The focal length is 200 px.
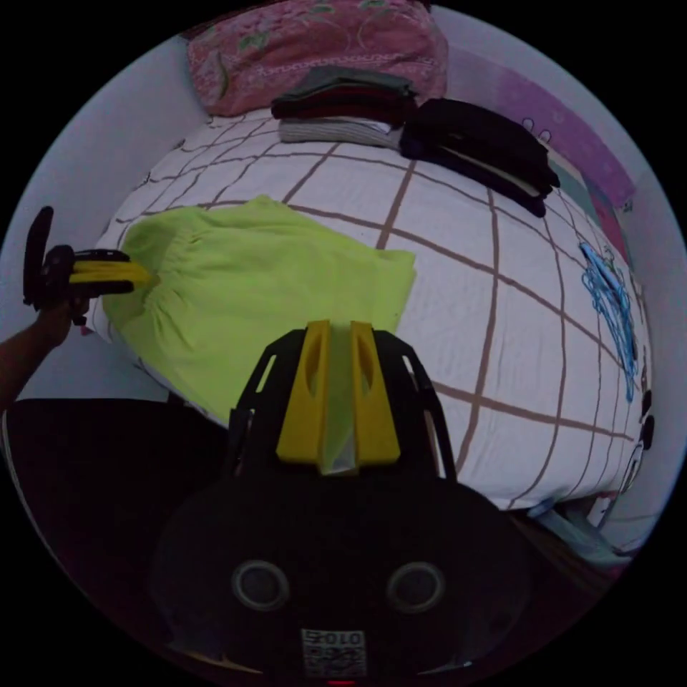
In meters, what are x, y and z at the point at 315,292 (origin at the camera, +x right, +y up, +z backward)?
(-0.024, 0.055, -0.186)

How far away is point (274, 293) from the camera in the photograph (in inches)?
7.50

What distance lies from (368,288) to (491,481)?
249 millimetres

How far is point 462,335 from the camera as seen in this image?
0.625ft

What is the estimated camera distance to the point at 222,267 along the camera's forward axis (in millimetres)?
190

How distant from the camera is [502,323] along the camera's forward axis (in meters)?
0.188

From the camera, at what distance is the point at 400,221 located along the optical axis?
0.216 metres

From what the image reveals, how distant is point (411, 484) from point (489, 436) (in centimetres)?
18.9

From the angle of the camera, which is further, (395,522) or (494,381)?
(494,381)

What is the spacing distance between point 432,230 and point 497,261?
9.8 centimetres

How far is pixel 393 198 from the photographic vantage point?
225mm

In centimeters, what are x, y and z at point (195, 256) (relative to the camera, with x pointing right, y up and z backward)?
(-17.9, 11.6, -19.4)

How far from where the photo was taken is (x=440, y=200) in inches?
8.81

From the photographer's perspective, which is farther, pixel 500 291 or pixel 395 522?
pixel 500 291

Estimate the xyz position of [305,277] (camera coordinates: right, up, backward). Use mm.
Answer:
(-34, 72, -189)

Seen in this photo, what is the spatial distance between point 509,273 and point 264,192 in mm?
374

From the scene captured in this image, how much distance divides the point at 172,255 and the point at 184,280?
56 millimetres

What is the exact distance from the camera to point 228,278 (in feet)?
0.624

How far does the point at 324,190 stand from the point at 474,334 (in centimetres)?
27.2

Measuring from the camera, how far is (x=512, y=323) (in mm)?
187

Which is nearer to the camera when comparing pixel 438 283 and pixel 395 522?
pixel 395 522
